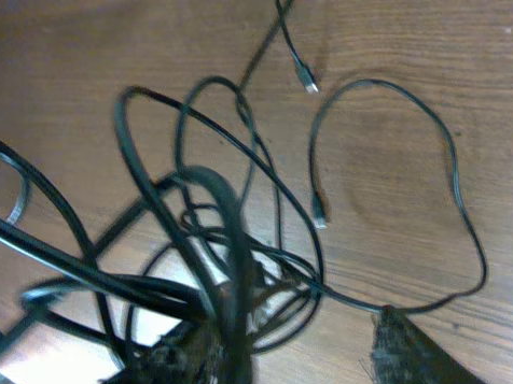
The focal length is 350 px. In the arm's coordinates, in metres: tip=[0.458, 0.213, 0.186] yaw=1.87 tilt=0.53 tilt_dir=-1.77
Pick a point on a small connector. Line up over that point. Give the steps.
Small connector: pixel (305, 74)
Spot straight below the gripper: (419, 198)
Offset right in the image ≈ -0.093 m
Offset up in the image ≈ 0.095 m
Image right, in the arm's axes = (cos(yaw), sin(yaw)) = (cos(1.87), sin(1.87)) = (-0.295, 0.956)
Image up, in the arm's axes = (-sin(yaw), cos(yaw)) = (-0.956, -0.295)
Move = offset right · image right + offset up · image up = -0.093 · (-0.295, 0.956) + 0.095 · (-0.956, -0.295) = (-0.063, -0.117) m
Target = tip + move = (0.458, 0.213) + (-0.063, -0.117) = (0.395, 0.096) m
Length of the move = √((-0.063)² + (-0.117)²) = 0.133 m
Lined up already (within 0.02 m)? 0.133 ≥ 0.02, so no
